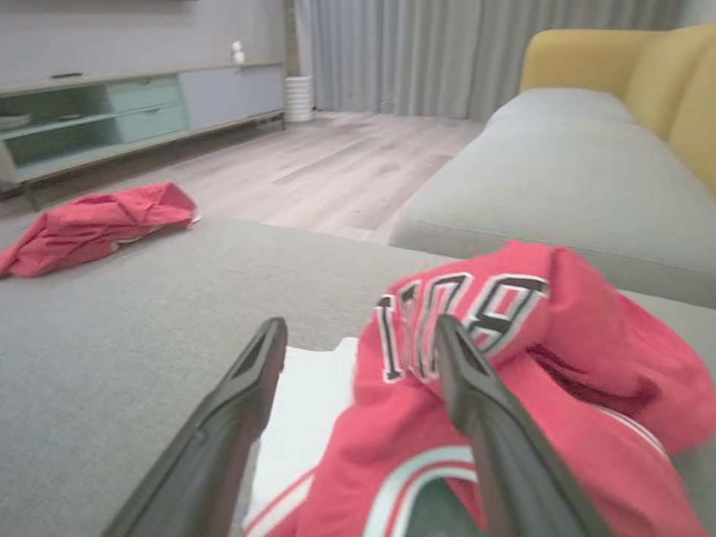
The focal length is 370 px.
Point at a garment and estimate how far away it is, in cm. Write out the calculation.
Position in the image: (77, 232)
Edge pixels: (64, 204), (84, 262)
Size in pixels = √((84 − 64)² + (262 − 204)²) = 61 px
True size ≈ 6.9 cm
Distance = focal length × true size ÷ size in pixels = 370 × 6.9 ÷ 61 = 41.9 cm
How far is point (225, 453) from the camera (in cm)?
7.0
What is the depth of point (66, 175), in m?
2.111
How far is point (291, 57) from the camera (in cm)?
321.7
